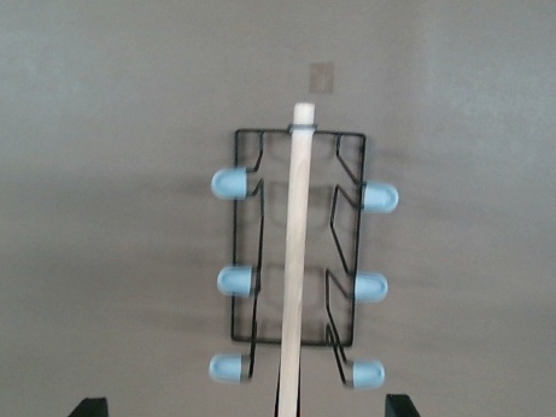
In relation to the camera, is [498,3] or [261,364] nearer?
[498,3]

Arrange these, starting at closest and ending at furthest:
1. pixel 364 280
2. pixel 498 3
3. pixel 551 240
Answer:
1. pixel 364 280
2. pixel 498 3
3. pixel 551 240

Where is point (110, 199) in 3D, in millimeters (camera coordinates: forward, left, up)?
(497, 178, 9)

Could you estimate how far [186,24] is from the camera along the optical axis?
46.8 cm

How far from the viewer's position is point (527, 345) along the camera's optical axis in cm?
49.6

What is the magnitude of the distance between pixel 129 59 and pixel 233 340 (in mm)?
315

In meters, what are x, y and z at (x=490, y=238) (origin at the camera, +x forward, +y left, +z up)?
(0.482, -0.220, -0.031)

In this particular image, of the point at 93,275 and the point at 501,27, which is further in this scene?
the point at 93,275

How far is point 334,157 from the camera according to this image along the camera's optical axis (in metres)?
0.479

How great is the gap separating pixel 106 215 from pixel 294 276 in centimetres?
26.6

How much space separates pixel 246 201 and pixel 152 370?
22.2 cm

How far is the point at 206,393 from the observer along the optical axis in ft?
1.716

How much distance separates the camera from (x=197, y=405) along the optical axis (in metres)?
0.525

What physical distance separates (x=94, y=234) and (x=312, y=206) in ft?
0.776

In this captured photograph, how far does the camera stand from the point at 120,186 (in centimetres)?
49.4

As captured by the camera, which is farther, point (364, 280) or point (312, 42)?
point (312, 42)

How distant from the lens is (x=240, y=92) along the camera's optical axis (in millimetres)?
474

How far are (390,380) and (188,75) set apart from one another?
0.390 metres

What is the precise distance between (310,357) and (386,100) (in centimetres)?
28.4

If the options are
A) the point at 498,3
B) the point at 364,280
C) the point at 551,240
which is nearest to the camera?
the point at 364,280

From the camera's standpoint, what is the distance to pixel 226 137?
1.580 feet

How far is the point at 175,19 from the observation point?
468 millimetres

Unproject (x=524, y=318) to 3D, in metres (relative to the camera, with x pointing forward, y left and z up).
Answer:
(0.492, -0.263, -0.118)
